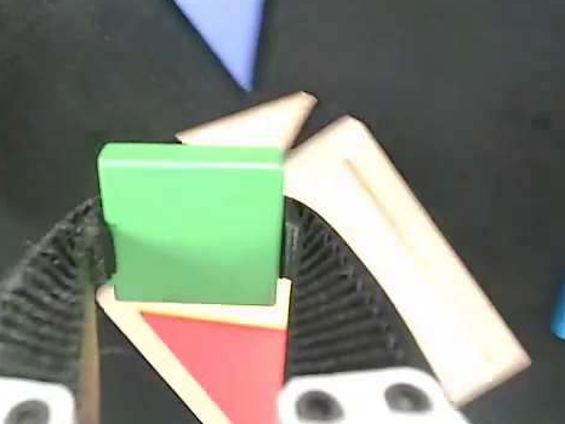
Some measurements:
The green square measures 1.5 in across.
